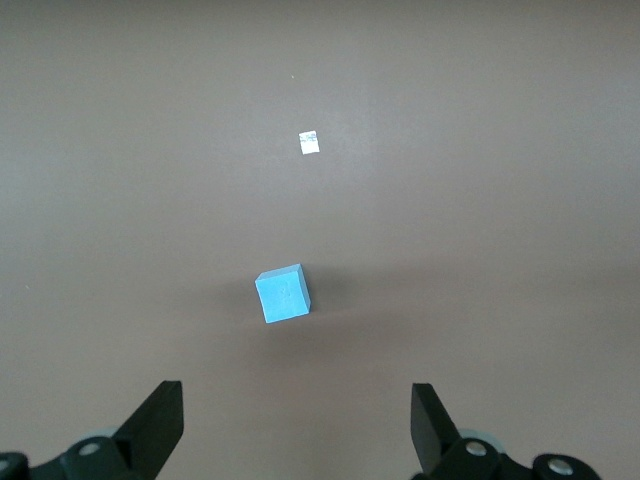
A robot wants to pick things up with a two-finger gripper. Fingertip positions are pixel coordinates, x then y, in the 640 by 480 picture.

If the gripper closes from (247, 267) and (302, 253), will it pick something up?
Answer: No

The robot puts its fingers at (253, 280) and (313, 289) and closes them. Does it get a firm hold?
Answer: Yes

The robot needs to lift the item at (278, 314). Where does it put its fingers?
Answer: [[257, 297], [311, 285]]

